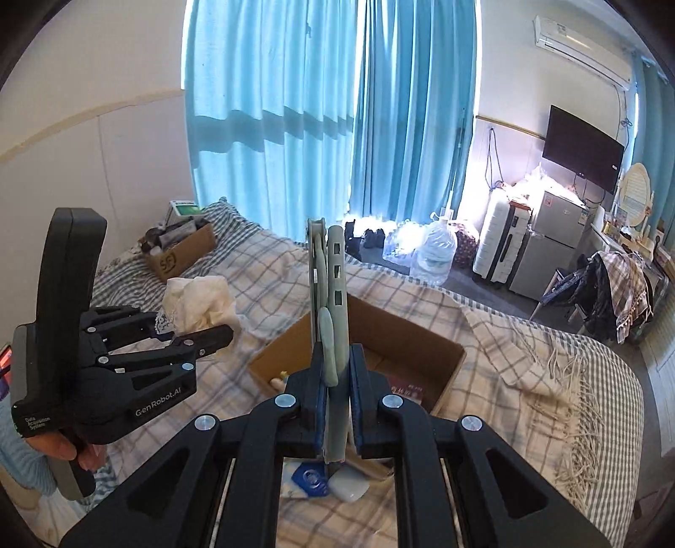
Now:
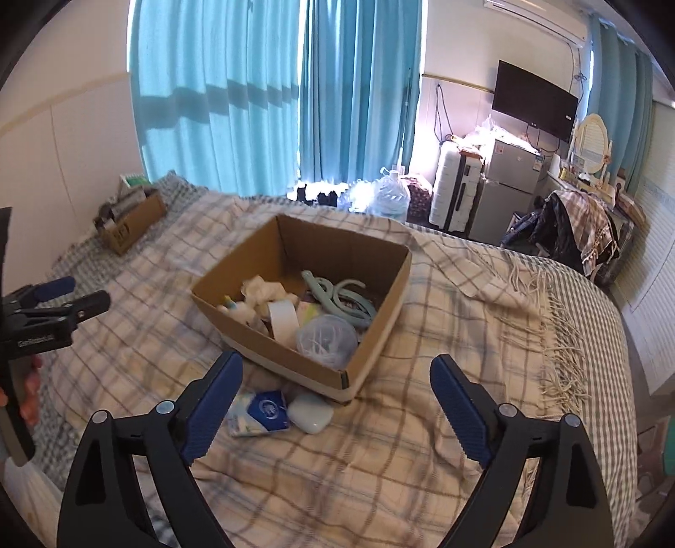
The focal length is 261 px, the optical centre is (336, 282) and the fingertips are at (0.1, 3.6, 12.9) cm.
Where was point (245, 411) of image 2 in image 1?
[289, 478]
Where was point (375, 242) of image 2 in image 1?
[434, 337]
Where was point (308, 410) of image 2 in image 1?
[346, 482]
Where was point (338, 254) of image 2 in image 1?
[395, 339]
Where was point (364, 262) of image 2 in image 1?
[420, 353]
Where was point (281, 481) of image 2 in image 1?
[315, 540]
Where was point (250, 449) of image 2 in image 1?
[290, 510]
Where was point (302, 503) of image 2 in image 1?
out of view
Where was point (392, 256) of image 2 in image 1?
[448, 355]
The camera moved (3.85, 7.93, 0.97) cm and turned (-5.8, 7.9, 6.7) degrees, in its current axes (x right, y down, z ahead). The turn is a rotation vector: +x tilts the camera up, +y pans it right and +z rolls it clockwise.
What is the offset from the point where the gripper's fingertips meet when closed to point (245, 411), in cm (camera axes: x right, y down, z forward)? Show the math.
Match in image 1: (289, 478)
Lens distortion: too large to triangulate
Depth by eye ≈ 26.9 cm
Right of the camera ≈ -10.9 cm
Down from the camera ≈ 15.3 cm
Offset = (right, down, depth) − fingertips = (-10.9, 15.3, 26.9) − (0.1, 3.6, 12.9) = (-11.0, 11.7, 14.0) cm
Between the fingers? no
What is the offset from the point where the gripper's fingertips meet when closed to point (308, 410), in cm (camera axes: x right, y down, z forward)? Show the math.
Match in image 1: (346, 482)
Lens distortion: too large to triangulate
Depth by eye ≈ 27.8 cm
Right of the camera ≈ -3.4 cm
Down from the camera ≈ 14.9 cm
Offset = (right, down, depth) − fingertips = (-3.4, 14.9, 27.8) − (0.1, 3.6, 12.9) = (-3.5, 11.3, 14.9) cm
Between the fingers? no
